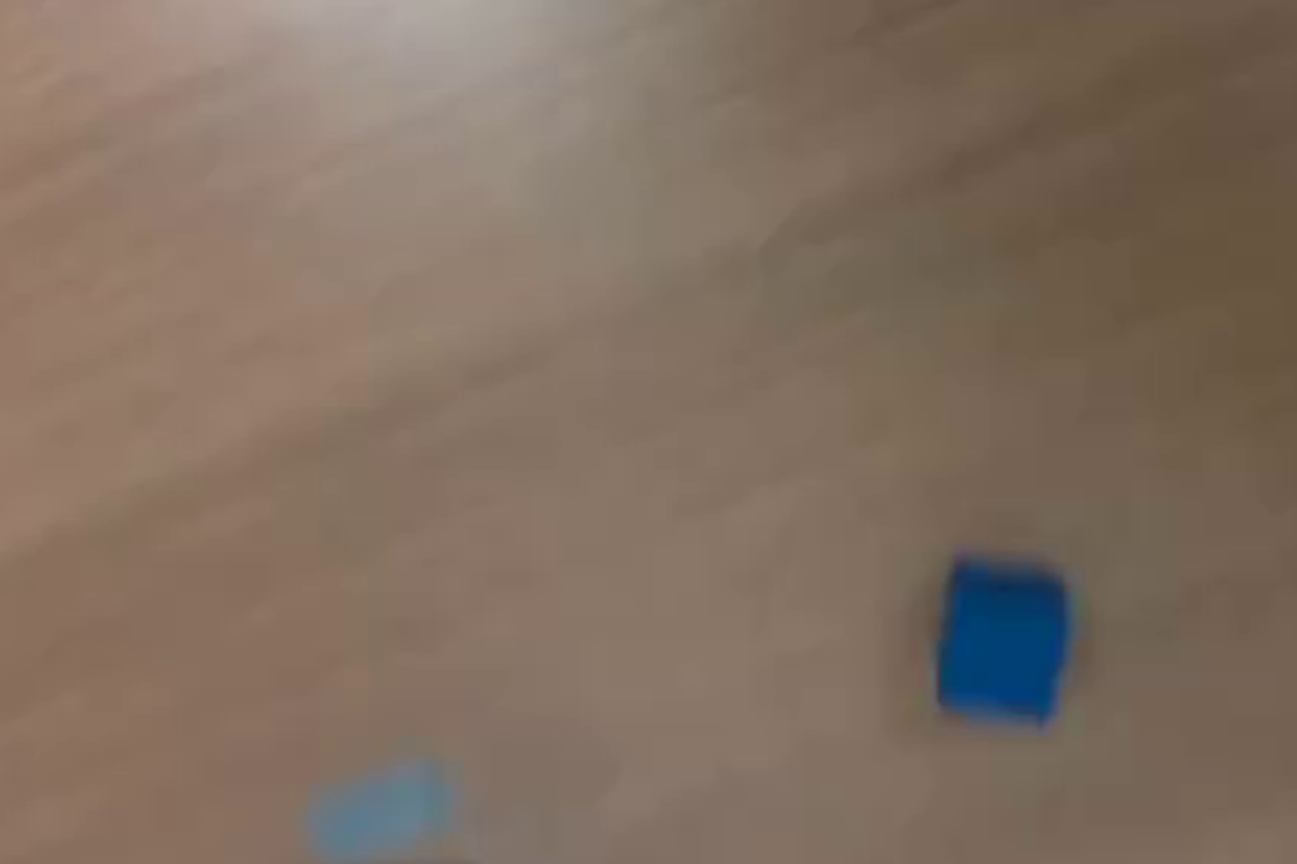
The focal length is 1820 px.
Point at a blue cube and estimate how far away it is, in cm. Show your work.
Position in the image: (1008, 611)
Endpoints: (943, 634), (1068, 647)
Apparent size = sqrt((1068 - 943)**2 + (647 - 634)**2) = 126 px
Physical size ~ 2.6 cm
Distance = focal length * physical size / apparent size = 1820 * 2.6 / 126 = 37.6 cm
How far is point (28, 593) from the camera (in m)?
0.418
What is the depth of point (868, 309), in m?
0.401
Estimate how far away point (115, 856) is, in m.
0.429
